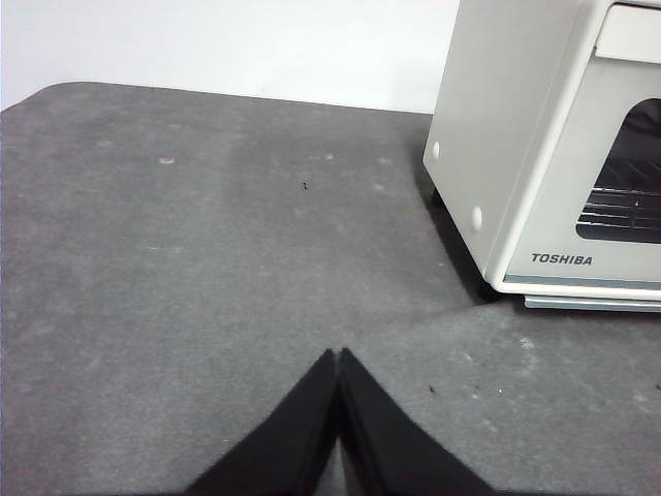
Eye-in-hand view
how far away is the spot at (x=597, y=223) from the camera in this shot
(A) 288 mm
(B) 485 mm
(C) 171 mm
(A) 288 mm

Need to know the nearer one: the spot at (x=27, y=262) or the spot at (x=537, y=189).
(A) the spot at (x=537, y=189)
(B) the spot at (x=27, y=262)
(A) the spot at (x=537, y=189)

How much farther from the camera is the spot at (x=77, y=159) than the spot at (x=491, y=351)?
(A) 152 mm
(B) 51 mm
(C) 88 mm
(D) 260 mm
(A) 152 mm

Of the spot at (x=190, y=153) and the spot at (x=589, y=175), which has the smaller depth?
(A) the spot at (x=589, y=175)
(B) the spot at (x=190, y=153)
(A) the spot at (x=589, y=175)

how far is the spot at (x=537, y=189) from the spot at (x=597, y=223) in real life
(A) 53 mm
(B) 107 mm
(A) 53 mm

How far is it from the spot at (x=491, y=351) over to the spot at (x=77, y=159)?
(A) 408 mm
(B) 1530 mm
(C) 790 mm
(D) 2964 mm
(A) 408 mm

